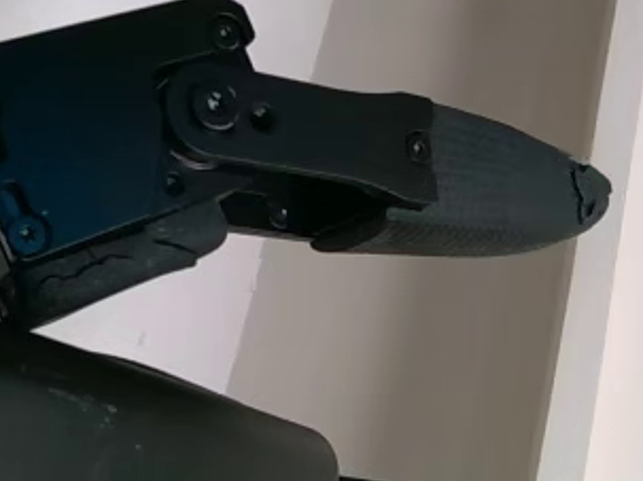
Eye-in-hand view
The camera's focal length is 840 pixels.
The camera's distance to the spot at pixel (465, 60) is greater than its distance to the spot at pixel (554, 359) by 107 mm.
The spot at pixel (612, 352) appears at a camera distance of 578 mm.
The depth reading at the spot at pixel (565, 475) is 471 mm.
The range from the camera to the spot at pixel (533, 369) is 539 mm.
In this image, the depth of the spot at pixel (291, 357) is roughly 555 mm.
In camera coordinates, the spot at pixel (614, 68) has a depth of 519 mm.
